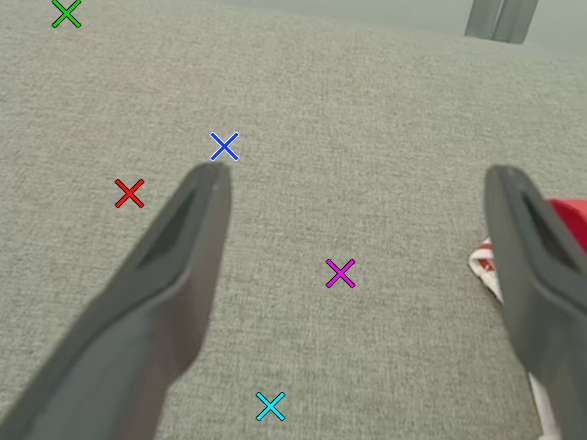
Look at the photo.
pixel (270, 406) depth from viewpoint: 20 cm.
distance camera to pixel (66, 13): 39 cm.
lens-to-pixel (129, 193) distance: 27 cm.
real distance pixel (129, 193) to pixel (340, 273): 9 cm.
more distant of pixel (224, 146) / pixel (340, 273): Pixel (224, 146).
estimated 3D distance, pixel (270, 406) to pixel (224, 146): 13 cm.
